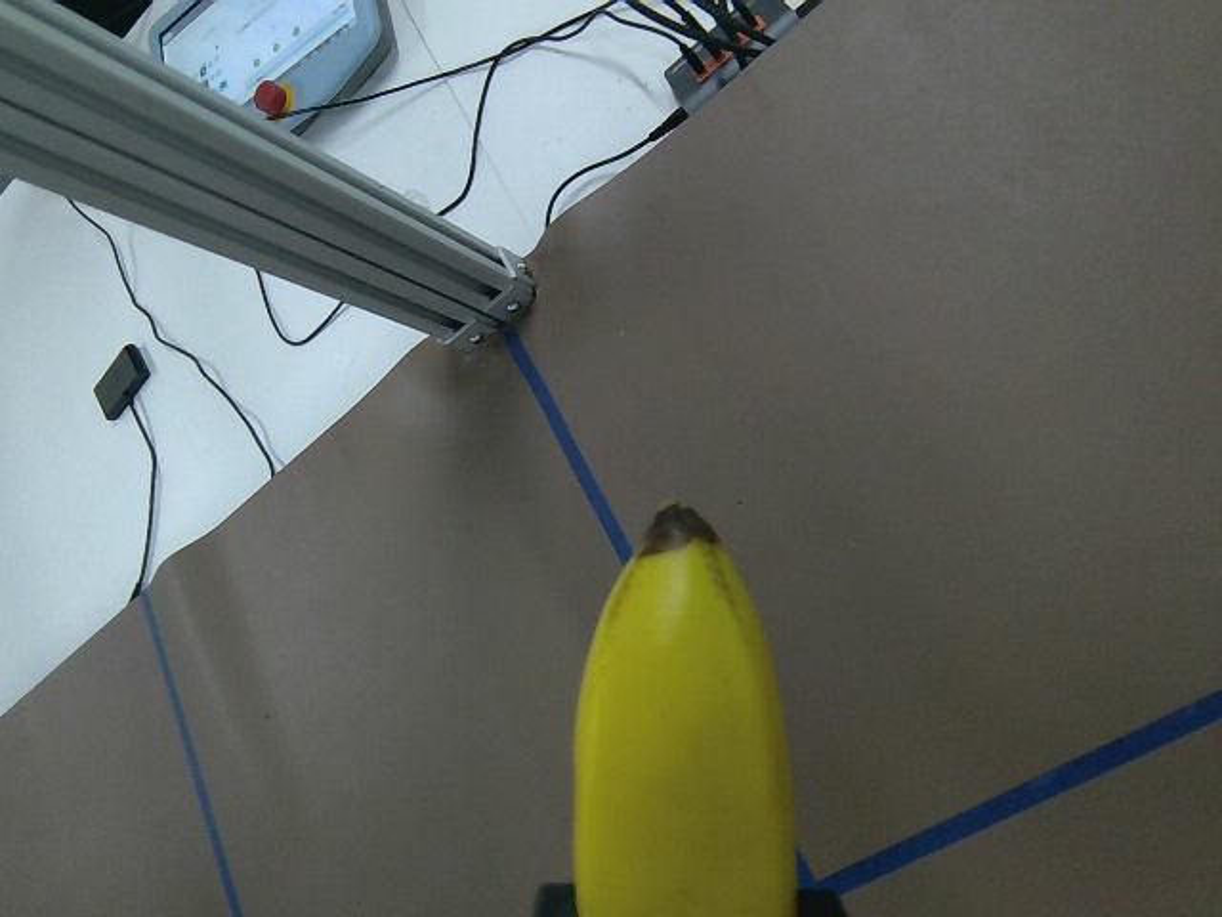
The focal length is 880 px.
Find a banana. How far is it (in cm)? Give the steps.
Location: (684, 791)
Edge pixels: (579, 710), (781, 710)
Apparent size = 781 − 579 = 202 px
True size ≈ 3.2 cm
Depth = focal length × true size ÷ apparent size = 880 × 3.2 ÷ 202 = 13.9 cm
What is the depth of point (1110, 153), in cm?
41.0
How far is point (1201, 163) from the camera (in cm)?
39.1
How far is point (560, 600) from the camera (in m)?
0.52
